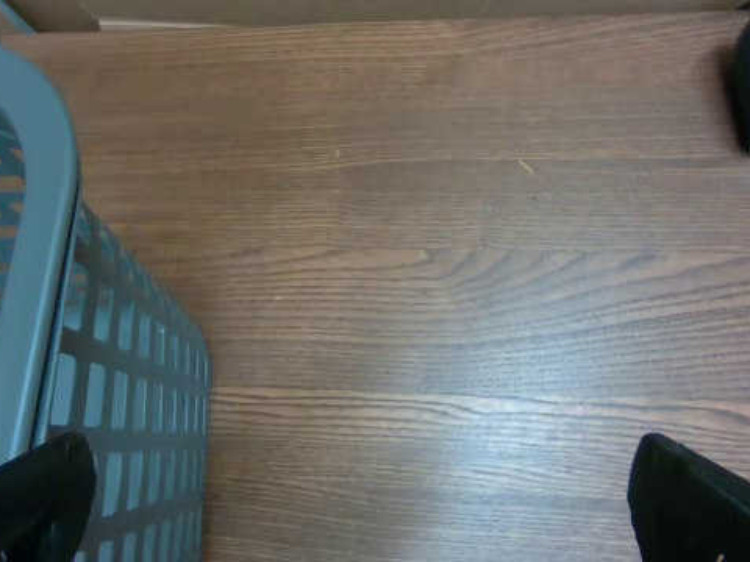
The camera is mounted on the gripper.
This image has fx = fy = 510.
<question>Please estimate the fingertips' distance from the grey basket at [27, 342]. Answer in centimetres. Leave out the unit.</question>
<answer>11.1</answer>
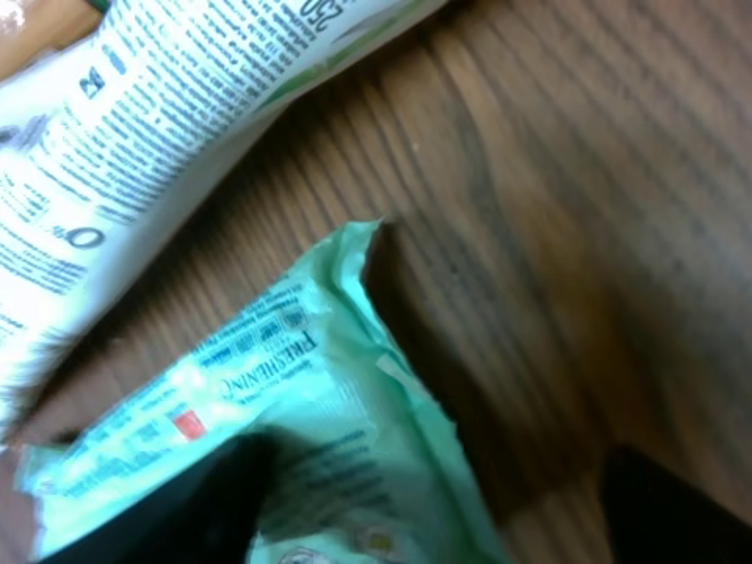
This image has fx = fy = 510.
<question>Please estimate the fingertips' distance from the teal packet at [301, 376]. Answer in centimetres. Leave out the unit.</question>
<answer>3.0</answer>
